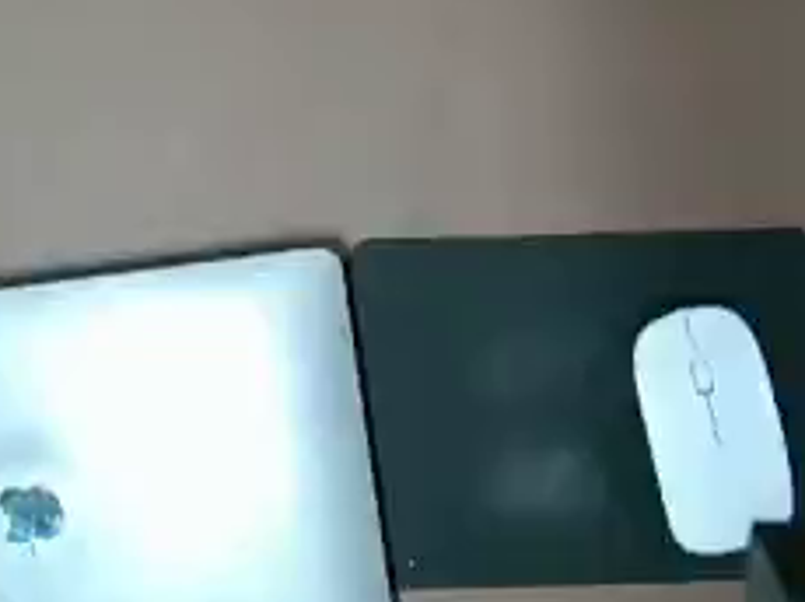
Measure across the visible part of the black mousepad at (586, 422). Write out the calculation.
Physical span ≈ 16.2 cm
Edges: (581, 234), (591, 584)
Span in the image = √((591 − 581)² + (584 − 234)²) = 350 px
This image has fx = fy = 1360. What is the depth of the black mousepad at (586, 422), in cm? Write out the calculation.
Distance = focal length × physical span ÷ span in the image = 1360 × 16.2 ÷ 350 = 62.9 cm
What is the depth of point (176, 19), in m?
0.597
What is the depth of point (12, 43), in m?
0.598
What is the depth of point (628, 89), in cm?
60.1
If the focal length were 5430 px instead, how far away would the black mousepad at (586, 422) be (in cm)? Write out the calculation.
Distance = focal length × physical span ÷ span in the image = 5430 × 16.2 ÷ 350 = 251.3 cm
